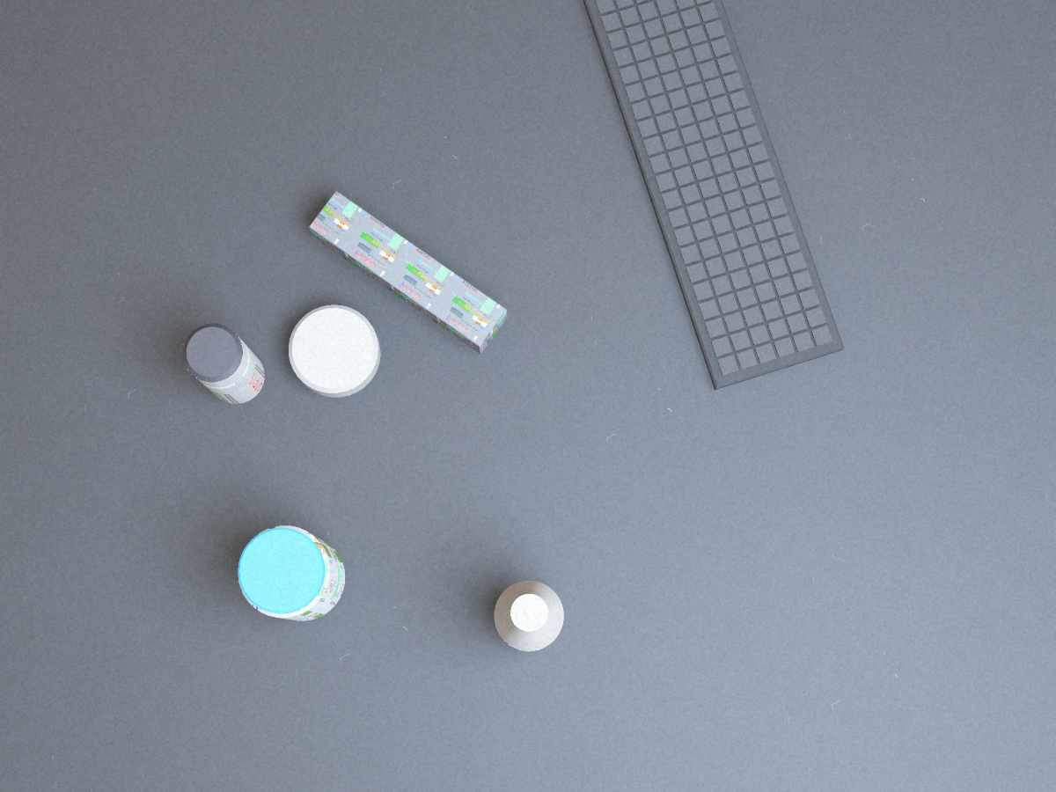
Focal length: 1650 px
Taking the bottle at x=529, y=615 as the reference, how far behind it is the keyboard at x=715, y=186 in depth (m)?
0.28 m, approximately.
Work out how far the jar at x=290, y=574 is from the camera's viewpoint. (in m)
1.40 m or so.
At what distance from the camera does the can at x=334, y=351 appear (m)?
The camera is 1.55 m from the can at x=334, y=351.
